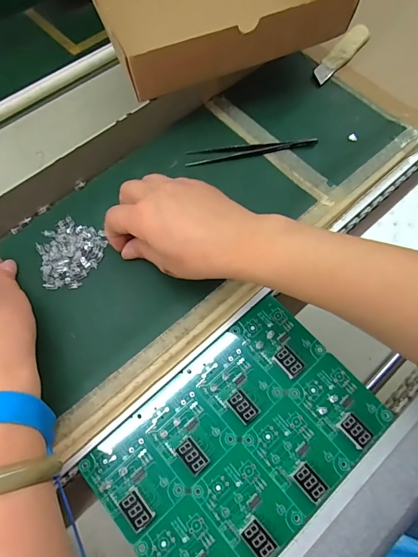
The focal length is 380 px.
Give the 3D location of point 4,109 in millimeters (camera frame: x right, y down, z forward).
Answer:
(-285, -236, 525)

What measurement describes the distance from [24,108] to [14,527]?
52.3 cm

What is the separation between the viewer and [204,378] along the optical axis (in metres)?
0.307

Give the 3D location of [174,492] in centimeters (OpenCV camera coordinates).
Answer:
(-2.5, 15.7, 27.4)

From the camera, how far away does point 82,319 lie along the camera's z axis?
1.041 ft

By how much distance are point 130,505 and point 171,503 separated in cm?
2.9

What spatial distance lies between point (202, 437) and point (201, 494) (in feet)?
0.126

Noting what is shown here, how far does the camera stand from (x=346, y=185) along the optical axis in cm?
36.6

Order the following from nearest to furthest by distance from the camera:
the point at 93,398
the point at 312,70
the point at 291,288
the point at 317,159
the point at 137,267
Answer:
1. the point at 291,288
2. the point at 93,398
3. the point at 137,267
4. the point at 317,159
5. the point at 312,70

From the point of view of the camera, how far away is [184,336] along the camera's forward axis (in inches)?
12.09

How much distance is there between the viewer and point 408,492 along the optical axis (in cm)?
26.5

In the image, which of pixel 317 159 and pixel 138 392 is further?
pixel 317 159

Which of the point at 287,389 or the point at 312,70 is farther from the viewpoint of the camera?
the point at 312,70

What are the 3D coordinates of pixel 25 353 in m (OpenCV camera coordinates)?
(-0.126, 0.051, 0.257)

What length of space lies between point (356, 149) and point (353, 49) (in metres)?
0.148

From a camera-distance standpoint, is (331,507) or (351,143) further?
(351,143)

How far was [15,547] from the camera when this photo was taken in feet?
0.632

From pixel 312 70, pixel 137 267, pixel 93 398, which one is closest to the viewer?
pixel 93 398

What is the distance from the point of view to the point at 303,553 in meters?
0.252

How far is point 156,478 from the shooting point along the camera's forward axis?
0.278 meters

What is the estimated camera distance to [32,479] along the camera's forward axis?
0.213 meters

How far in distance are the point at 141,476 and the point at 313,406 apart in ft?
0.468

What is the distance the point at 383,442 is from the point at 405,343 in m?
0.090
